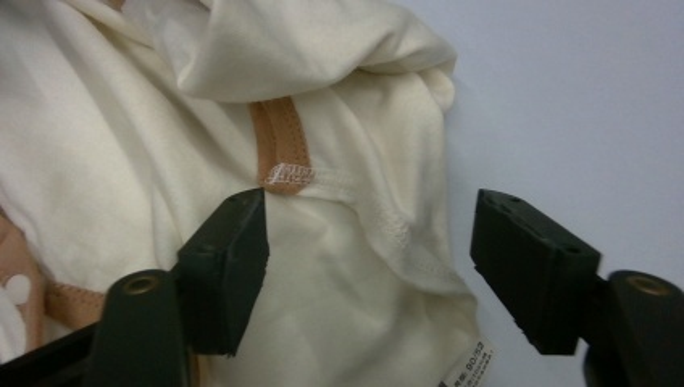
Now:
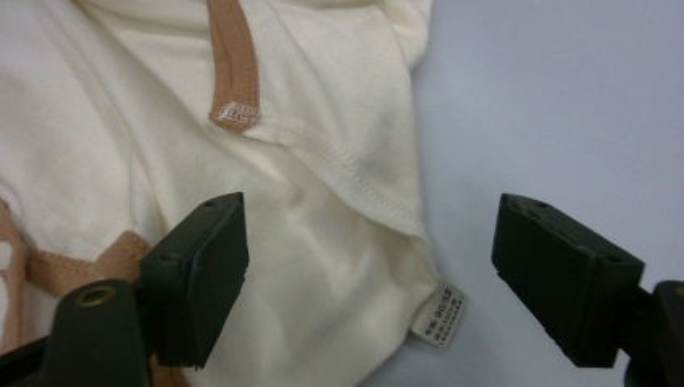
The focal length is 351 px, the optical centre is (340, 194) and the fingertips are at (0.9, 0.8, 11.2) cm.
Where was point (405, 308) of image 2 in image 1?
[437, 357]
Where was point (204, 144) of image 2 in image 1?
[228, 176]
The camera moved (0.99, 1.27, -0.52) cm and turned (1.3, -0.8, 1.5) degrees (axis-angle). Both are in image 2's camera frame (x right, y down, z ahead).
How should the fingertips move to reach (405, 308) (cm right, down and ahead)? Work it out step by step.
Match in image 1: (437, 357)
Lens distortion: small
With the camera's turn undone = (437, 357) rotated by (-1.3, 0.8, -1.5) degrees = (448, 365)
Parallax in y = 365 - 308 = 57 px
Pixels from centre = 365 - 194 = 171 px
Depth = (focal length * move down - pixels from centre * move ahead) / parallax = (351 * 1.27 - 171 * (-0.52)) / 57 = (445.77 - (-88.92)) / 57 = 534.69 / 57 = 9.4 cm
Right of the camera = (x - centre x) * depth / focal length = (405 - 340) * 9.4 / 351 = 1.7 cm
Down from the camera = (y - centre y) * depth / focal length = (308 - 194) * 9.4 / 351 = 3.1 cm
Offset = (right, down, depth) - fingertips = (1.7, 3.1, 9.4) - (0.9, 0.8, 11.2) = (0.8, 2.3, -1.8) cm
If I closed now, would that point be between the fingertips? maybe
